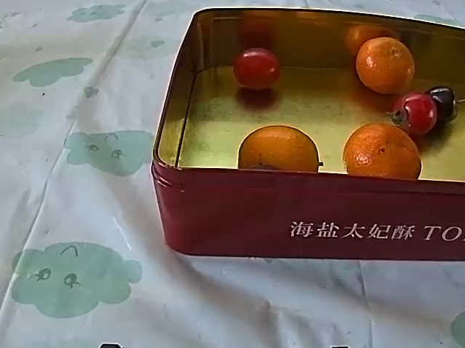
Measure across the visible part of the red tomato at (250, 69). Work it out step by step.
True span ≈ 3.1 cm
Edge pixels: (233, 69), (280, 69)
Apparent span = 280 − 233 = 47 px
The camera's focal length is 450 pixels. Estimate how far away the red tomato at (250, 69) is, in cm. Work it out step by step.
Depth = focal length × true span / apparent span = 450 × 3.1 / 47 = 29.7 cm
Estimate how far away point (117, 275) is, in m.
0.207
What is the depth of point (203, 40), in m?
0.300
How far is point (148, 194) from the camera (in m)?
0.241
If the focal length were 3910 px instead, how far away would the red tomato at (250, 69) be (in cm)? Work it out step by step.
Depth = focal length × true span / apparent span = 3910 × 3.1 / 47 = 257.9 cm
